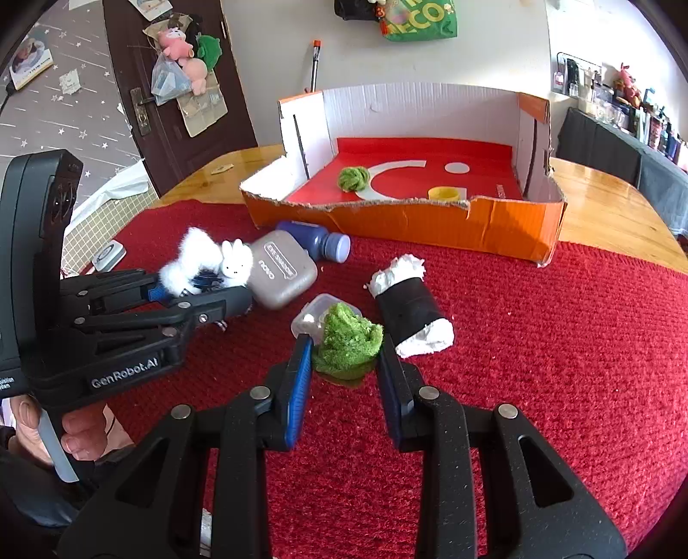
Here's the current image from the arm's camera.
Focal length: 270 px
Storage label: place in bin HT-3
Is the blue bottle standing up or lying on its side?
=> Lying on its side
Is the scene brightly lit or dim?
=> Brightly lit
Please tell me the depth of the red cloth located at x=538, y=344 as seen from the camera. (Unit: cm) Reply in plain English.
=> The distance from the camera to the red cloth located at x=538, y=344 is 12.1cm.
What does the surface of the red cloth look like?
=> It has a ribbed, knitted-looking texture.
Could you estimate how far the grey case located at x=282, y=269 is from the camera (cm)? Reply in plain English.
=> The distance from the camera to the grey case located at x=282, y=269 is 16.9cm.
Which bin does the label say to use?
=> The label says to use bin HT-3.
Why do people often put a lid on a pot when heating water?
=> A lid traps heat and steam, so the water boils faster.
